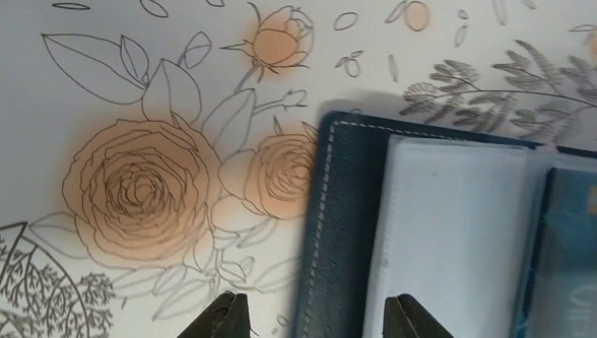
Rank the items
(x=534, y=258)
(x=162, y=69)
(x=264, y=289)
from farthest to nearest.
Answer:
(x=534, y=258), (x=264, y=289), (x=162, y=69)

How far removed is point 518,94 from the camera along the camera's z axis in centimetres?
15.9

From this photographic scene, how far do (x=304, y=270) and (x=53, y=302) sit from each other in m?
0.069

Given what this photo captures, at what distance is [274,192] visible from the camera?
132 millimetres

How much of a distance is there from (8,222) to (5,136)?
0.069 feet

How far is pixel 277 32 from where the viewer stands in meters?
0.124

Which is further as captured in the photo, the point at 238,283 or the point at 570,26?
the point at 570,26

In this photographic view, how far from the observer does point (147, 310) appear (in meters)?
0.124

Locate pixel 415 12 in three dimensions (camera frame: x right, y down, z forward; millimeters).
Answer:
(37, -50, 138)

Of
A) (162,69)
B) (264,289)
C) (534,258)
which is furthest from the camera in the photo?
(534,258)

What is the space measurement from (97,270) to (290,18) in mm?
87

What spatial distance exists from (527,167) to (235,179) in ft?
0.321

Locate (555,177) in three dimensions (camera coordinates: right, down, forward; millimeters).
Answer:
(91, 3, 152)

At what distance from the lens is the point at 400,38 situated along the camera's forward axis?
0.138 metres

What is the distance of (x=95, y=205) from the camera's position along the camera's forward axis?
0.115 metres

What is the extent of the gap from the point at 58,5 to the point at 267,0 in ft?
0.171

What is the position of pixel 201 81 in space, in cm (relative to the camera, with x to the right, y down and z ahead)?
(-2.6, -2.4, 11.9)

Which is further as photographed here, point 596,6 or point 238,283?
point 596,6

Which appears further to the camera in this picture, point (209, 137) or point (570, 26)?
point (570, 26)

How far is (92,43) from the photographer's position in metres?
0.108

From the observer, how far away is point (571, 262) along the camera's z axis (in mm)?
161

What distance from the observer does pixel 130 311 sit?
0.402ft

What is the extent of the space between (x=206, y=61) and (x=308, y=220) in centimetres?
5.6
